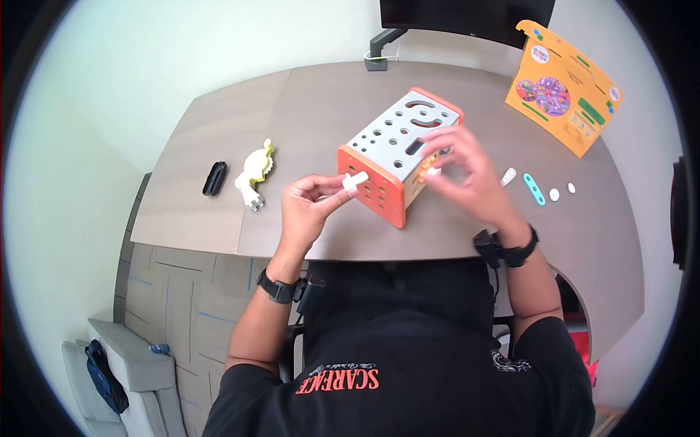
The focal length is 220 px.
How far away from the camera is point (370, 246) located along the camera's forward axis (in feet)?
1.519

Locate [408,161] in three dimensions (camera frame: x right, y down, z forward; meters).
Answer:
(0.103, -0.086, 0.354)

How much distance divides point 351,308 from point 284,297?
7.01 inches

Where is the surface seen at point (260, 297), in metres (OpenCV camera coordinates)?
(-0.135, 0.132, 0.317)

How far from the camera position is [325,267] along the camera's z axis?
1.678 feet

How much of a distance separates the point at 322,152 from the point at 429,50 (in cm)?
71.4

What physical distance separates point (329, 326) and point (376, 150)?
14.30 inches

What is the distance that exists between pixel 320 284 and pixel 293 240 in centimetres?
9.1

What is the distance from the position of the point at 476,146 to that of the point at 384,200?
0.682 ft

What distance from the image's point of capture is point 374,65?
2.386 feet

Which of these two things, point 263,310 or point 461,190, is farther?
point 263,310

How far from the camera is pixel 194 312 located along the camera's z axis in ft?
3.709

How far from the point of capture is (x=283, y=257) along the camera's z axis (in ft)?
1.030

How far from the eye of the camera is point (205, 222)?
0.544 m

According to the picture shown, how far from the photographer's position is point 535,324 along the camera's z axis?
23.5 centimetres

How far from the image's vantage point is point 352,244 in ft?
1.546

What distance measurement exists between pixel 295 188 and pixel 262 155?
30.0 cm

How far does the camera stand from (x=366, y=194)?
1.464 feet

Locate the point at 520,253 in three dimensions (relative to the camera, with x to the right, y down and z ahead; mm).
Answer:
(245, 56, 241)
